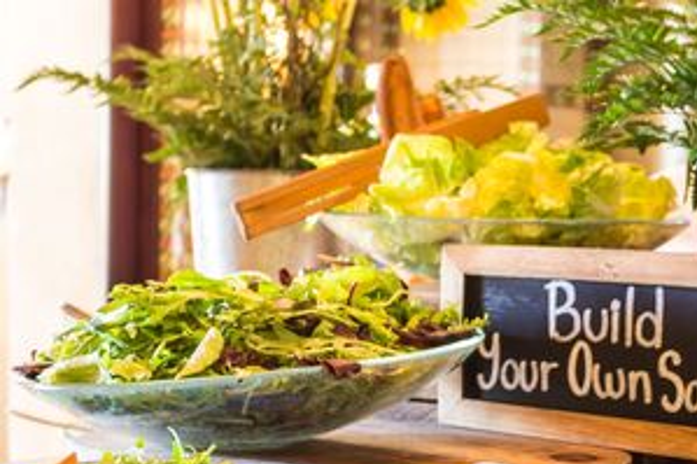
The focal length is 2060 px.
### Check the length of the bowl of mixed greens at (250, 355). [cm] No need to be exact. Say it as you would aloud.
Thirty-six centimetres.

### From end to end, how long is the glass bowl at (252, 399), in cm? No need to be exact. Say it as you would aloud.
Thirty-five centimetres.

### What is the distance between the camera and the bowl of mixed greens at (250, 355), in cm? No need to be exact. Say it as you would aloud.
One hundred fifty-seven centimetres.

